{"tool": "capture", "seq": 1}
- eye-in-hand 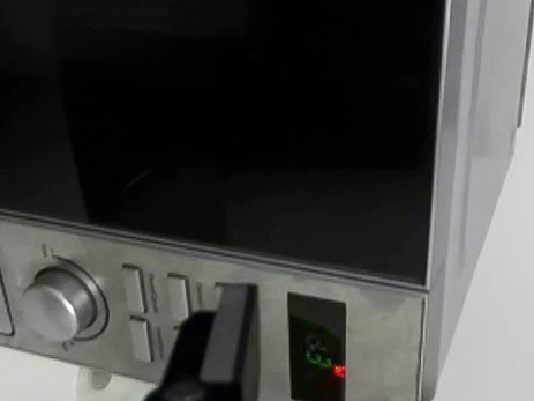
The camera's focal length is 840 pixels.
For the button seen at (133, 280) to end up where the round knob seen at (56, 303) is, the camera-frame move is 35 millimetres left, 10 millimetres down and 11 millimetres forward.
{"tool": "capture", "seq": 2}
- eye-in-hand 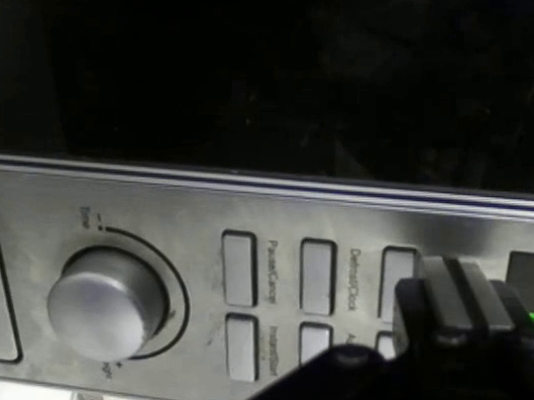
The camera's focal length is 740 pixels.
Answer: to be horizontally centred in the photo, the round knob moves right.
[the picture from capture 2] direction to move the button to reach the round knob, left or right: left
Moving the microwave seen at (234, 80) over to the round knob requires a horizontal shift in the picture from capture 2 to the left.
